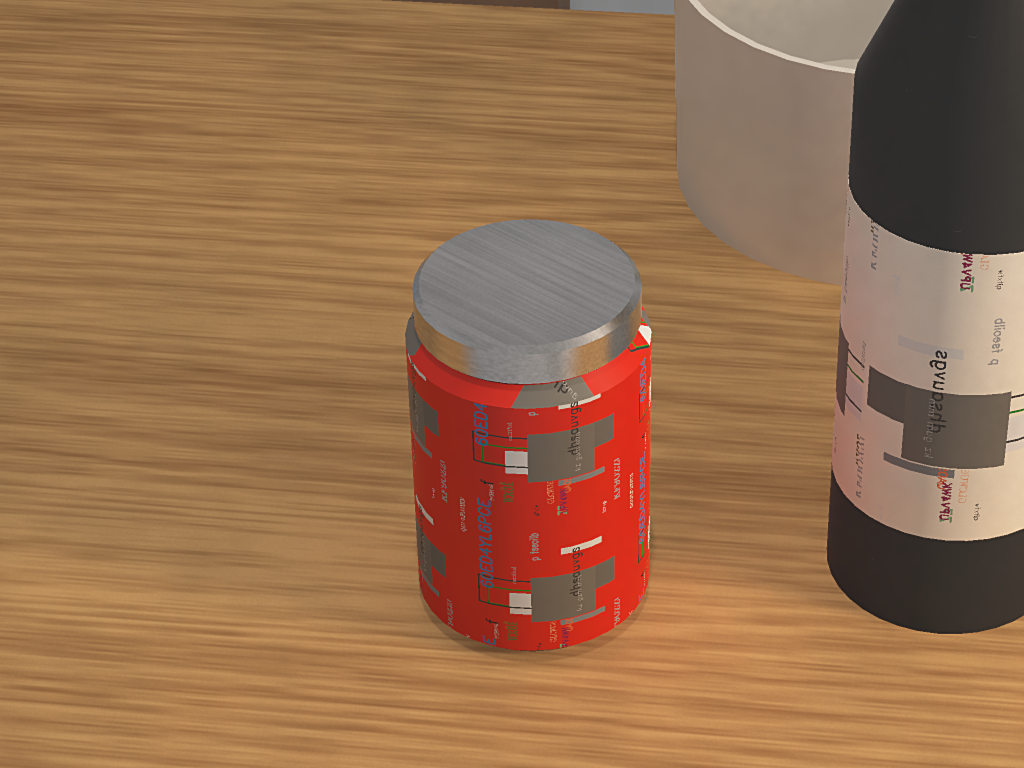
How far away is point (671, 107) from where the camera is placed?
3.883ft

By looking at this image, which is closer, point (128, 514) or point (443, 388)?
point (443, 388)

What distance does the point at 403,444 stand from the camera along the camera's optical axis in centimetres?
101.0

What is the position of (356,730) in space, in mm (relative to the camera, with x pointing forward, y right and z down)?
(897, -49, 109)

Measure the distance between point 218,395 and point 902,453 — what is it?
0.27 meters

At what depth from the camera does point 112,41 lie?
123.6cm

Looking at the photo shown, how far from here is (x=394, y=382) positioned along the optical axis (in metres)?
1.04

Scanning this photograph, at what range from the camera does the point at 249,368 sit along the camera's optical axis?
1.05 meters

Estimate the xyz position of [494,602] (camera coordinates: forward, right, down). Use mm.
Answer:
(905, -6, 69)

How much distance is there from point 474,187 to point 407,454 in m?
0.17

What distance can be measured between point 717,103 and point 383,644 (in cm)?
26.5

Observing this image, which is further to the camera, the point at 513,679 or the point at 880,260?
the point at 513,679

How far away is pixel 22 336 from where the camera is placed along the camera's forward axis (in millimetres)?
1067

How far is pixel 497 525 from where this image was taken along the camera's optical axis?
88.5 centimetres

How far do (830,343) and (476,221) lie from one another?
0.16 meters

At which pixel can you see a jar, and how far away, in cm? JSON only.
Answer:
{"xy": [530, 433], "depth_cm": 86.1}

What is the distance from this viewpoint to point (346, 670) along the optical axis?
91.8cm
